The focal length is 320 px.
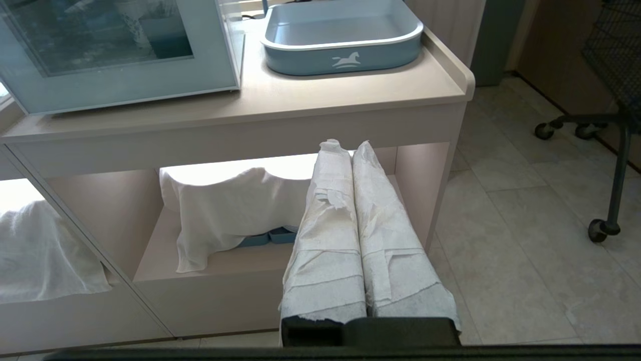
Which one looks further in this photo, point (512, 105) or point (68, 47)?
point (512, 105)

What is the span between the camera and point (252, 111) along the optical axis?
569 mm

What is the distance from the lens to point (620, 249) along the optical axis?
1349 millimetres

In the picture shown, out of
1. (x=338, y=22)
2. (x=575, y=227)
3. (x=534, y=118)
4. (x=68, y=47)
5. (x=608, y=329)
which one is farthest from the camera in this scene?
(x=534, y=118)

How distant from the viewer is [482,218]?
1480mm

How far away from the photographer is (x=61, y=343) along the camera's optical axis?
3.635ft

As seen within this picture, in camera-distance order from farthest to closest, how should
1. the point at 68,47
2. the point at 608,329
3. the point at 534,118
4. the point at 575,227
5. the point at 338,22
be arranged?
the point at 534,118, the point at 575,227, the point at 608,329, the point at 338,22, the point at 68,47

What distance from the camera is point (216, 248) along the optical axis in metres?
0.937

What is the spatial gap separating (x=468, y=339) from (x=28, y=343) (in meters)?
1.500

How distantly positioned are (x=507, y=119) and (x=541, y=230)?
81.1 centimetres

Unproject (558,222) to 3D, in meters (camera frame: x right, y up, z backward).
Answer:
(1.057, -0.185, -1.447)

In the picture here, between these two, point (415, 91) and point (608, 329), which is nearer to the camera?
point (415, 91)

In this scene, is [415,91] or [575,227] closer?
[415,91]

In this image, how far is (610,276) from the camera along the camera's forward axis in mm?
1273

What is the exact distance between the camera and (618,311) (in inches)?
46.61

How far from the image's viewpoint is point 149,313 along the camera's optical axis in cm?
102.9

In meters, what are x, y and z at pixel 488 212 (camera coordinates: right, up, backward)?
(0.767, -0.145, -1.502)

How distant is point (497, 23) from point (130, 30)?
89.72 inches

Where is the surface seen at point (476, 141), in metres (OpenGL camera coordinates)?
(0.877, 0.228, -1.840)

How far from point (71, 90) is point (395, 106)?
1.865 feet

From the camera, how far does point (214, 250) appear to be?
94.2 cm

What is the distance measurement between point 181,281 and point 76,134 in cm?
51.0

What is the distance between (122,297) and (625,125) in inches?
73.30
